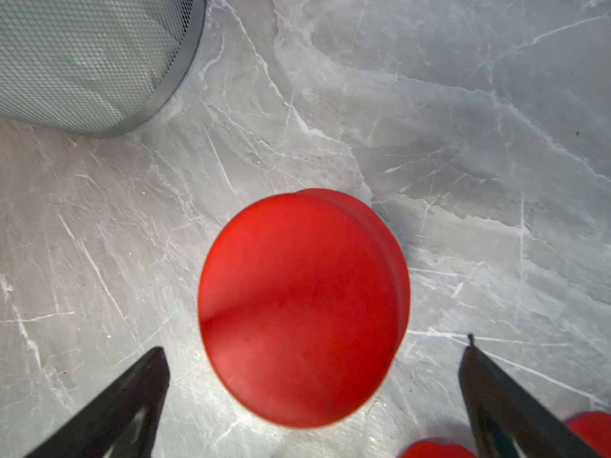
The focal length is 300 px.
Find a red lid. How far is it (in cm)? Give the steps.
Location: (303, 301)
Endpoints: (206, 259), (396, 349)
Apparent span = √((396 − 206)² + (349 − 259)²) = 210 px
Physical span ≈ 6.3 cm
Distance from the camera = focal length × physical span ÷ apparent span = 300 × 6.3 ÷ 210 = 9.0 cm
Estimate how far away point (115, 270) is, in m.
0.275
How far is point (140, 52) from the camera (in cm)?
23.2
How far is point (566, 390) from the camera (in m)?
0.177
